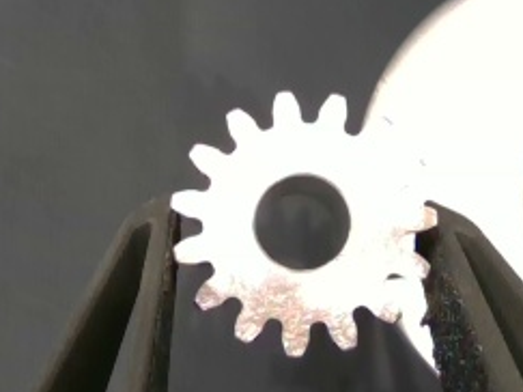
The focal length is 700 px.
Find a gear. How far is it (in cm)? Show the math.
Position in the image: (308, 298)
Edges: (239, 297), (377, 141)
Apparent span = sqrt((377 - 239)**2 + (297 - 141)**2) = 208 px
Real span ~ 3.2 cm
Distance = focal length * real span / apparent span = 700 * 3.2 / 208 = 10.8 cm
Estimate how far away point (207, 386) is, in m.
0.197
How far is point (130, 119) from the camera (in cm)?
20.4
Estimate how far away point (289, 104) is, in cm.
10.9
